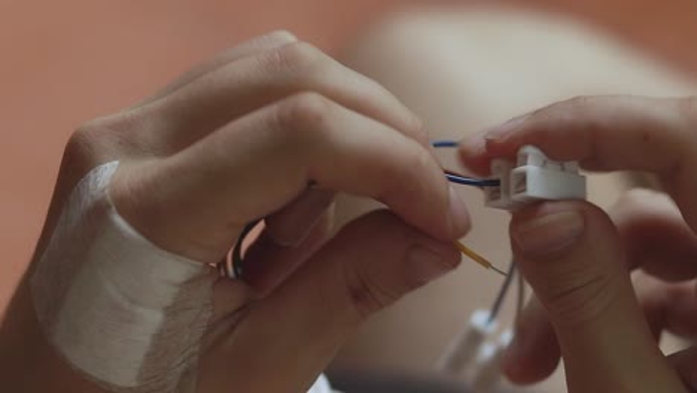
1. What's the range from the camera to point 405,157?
0.297 metres from the camera.
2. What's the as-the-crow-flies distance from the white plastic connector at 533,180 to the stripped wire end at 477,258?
My estimate is 0.025 metres.
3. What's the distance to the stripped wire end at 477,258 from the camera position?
The stripped wire end at 477,258 sits about 0.321 metres away.
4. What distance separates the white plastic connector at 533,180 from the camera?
Roughly 0.310 metres from the viewpoint.
